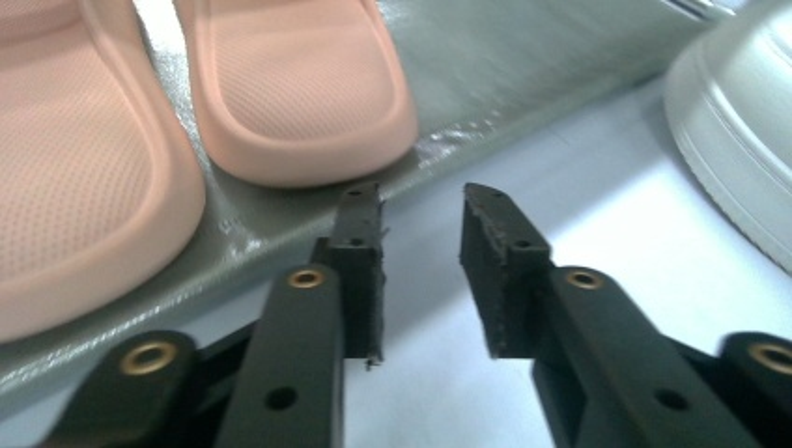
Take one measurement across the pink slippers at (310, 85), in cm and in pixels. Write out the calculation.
True size ~ 8.1 cm
Edges: (194, 102), (401, 72)
Apparent size = sqrt((401 - 194)**2 + (102 - 72)**2) = 209 px
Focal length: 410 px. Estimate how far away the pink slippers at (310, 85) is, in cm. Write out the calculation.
Distance = focal length * true size / apparent size = 410 * 8.1 / 209 = 15.9 cm
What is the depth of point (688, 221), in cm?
17.7
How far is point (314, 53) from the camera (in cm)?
16.6
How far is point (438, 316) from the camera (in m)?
0.140
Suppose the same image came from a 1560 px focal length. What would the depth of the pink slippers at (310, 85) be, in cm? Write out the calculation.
Distance = focal length * true size / apparent size = 1560 * 8.1 / 209 = 60.5 cm
